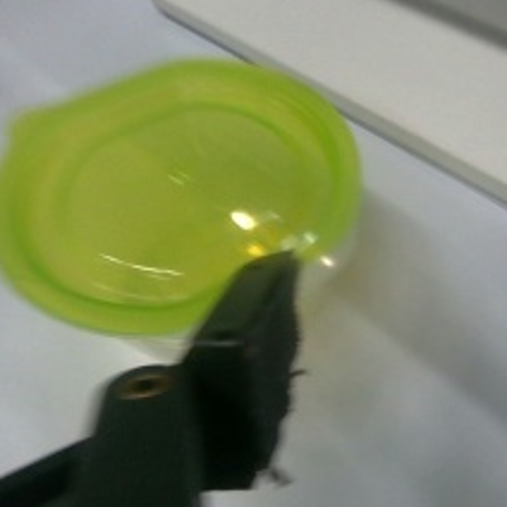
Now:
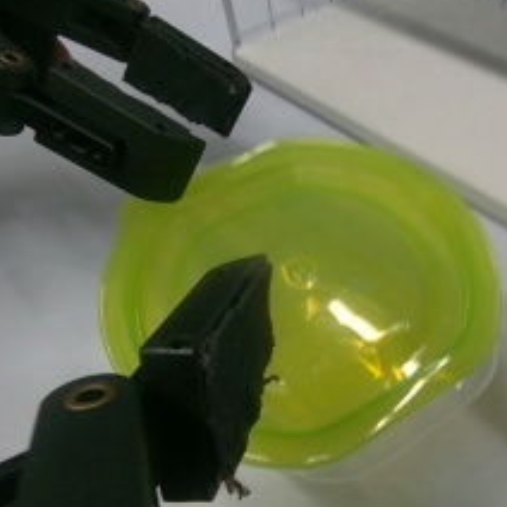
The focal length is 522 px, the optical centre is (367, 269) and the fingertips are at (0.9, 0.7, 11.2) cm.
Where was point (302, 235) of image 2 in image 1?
[192, 146]
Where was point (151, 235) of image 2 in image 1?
[42, 146]
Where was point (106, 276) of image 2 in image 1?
out of view
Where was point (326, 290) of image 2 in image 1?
[210, 190]
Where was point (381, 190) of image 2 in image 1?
[262, 101]
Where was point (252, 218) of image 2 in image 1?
[146, 132]
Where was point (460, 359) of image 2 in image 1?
[324, 237]
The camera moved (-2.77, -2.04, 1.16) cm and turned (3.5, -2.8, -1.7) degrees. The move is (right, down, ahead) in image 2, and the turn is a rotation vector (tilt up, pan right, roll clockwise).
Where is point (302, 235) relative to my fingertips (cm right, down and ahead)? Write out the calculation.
Same point in image 1: (192, 146)
Lens distortion: small
With the camera's turn undone = (192, 146) rotated by (-3.5, 2.8, 1.7) degrees = (225, 176)
Shift in x = 225 − 302 = -77 px
Pixels from centre = 225 − 367 = -142 px
Depth = (focal length × move right − pixels from centre × move ahead) ÷ shift = (522 × (-2.77) − (-142) × 1.16) ÷ (-77) = (-1445.94 − (-164.72)) ÷ (-77) = -1281.22 ÷ (-77) = 16.6 cm
Right of the camera = (x − centre x) × depth ÷ focal length = (302 − 367) × 16.6 ÷ 522 = -2.1 cm
Down from the camera = (y − centre y) × depth ÷ focal length = (235 − 269) × 16.6 ÷ 522 = -1.1 cm
From the fingertips = (right, down, depth) − fingertips = (-2.1, -1.1, 16.6) − (0.9, 0.7, 11.2) = (-3.0, -1.8, 5.4) cm
Between the fingers? no
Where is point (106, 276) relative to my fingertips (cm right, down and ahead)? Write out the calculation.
Same point in image 1: out of view, so can't triangulate
Estimated depth ≈ 13.4 cm
Right of the camera = (x − centre x) × depth ÷ focal length = (106 − 367) × 13.4 ÷ 522 = -6.7 cm
Down from the camera = (y − centre y) × depth ÷ focal length = (276 − 269) × 13.4 ÷ 522 = 0.2 cm
From the fingertips = (right, down, depth) − fingertips = (-6.7, 0.2, 13.4) − (0.9, 0.7, 11.2) = (-7.6, -0.5, 2.2) cm
Between the fingers? no
